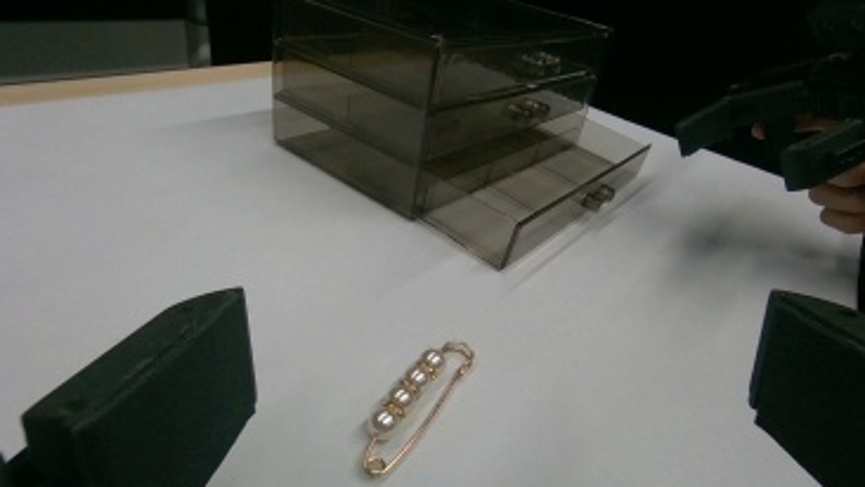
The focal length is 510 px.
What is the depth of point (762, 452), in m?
0.224
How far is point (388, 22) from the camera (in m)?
0.274
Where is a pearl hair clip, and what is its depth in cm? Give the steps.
Pixel: (398, 405)
Opposite edges: (391, 390), (430, 420)
Span in pixels = sqrt((430 - 391)^2 + (420 - 390)^2) = 49 px
Physical span: about 2.0 cm
Distance = focal length * physical span / span in pixels = 510 * 2.0 / 49 = 20.8 cm
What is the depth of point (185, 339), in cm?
7.1
